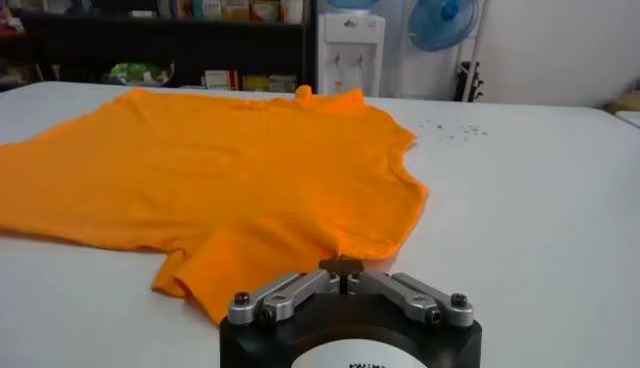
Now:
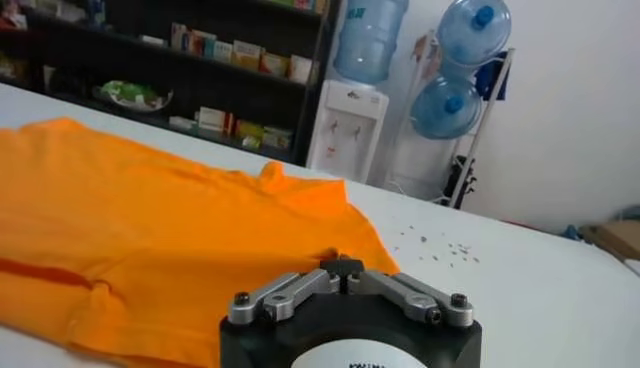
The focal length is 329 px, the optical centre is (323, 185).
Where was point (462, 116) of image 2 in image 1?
[460, 20]
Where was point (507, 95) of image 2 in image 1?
out of view
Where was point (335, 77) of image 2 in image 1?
[328, 9]
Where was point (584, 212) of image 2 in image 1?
[596, 92]
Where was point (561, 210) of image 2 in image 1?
[572, 95]
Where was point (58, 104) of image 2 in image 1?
[110, 88]
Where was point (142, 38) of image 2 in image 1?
[132, 14]
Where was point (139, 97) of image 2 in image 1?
[146, 74]
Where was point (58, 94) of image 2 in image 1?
hidden
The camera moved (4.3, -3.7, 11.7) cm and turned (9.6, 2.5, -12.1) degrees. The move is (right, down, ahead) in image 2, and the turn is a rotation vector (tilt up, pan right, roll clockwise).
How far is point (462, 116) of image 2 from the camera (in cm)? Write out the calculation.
Same point in image 1: (460, 20)
Lens distortion: small
Without the rotation = (460, 20) rotated by (-9.6, -2.5, 12.1) degrees = (460, 114)
Disparity in x = 460 − 462 = -2 px, too small to triangulate
Depth by eye ≈ 132.4 cm
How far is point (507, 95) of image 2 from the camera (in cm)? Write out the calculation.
Same point in image 1: out of view, so can't triangulate
Depth by eye ≈ 170.0 cm
